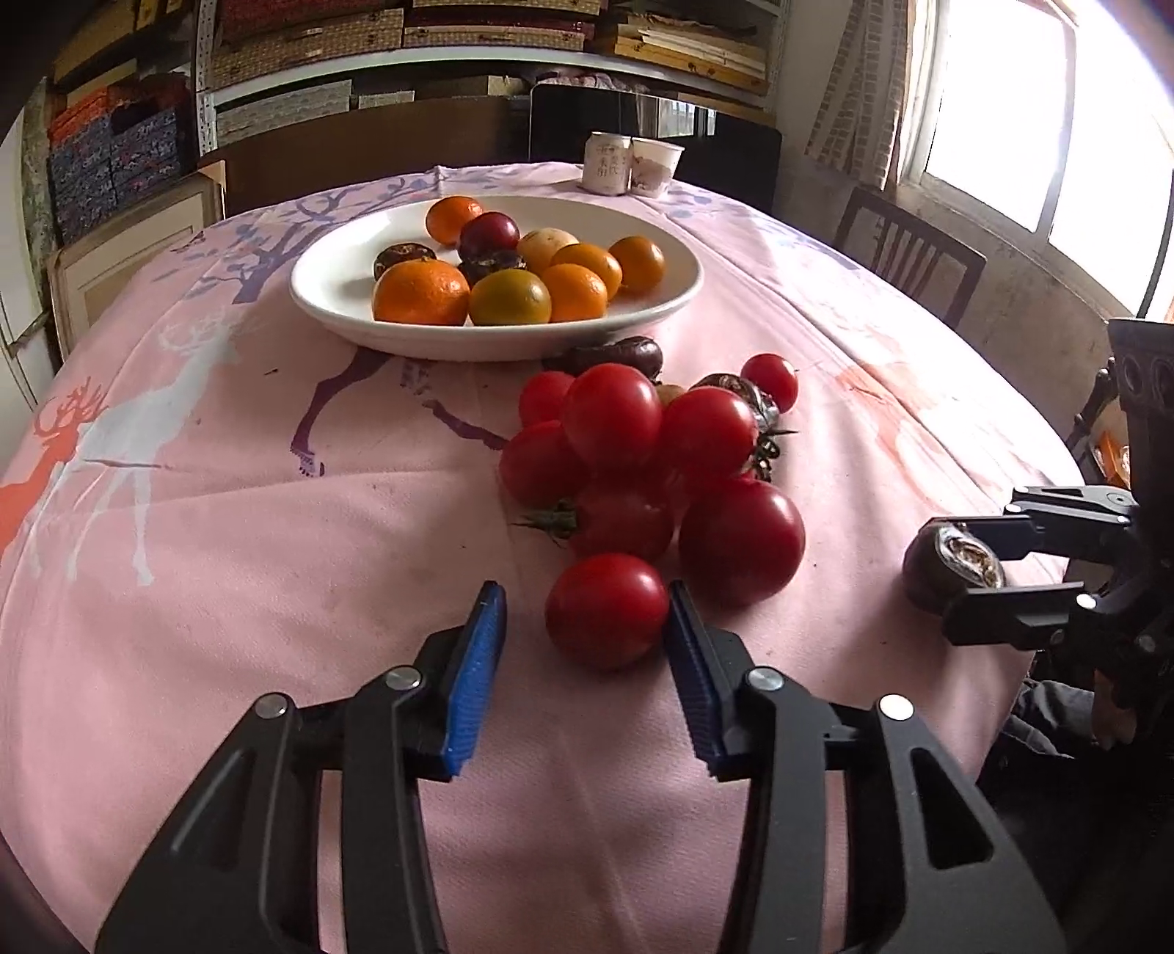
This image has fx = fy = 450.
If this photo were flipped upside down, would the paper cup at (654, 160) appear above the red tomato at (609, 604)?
No
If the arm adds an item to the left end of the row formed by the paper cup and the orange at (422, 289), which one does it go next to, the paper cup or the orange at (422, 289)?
The orange
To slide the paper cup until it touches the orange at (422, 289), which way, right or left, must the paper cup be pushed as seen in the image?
Left
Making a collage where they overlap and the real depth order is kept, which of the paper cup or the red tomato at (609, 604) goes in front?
The red tomato
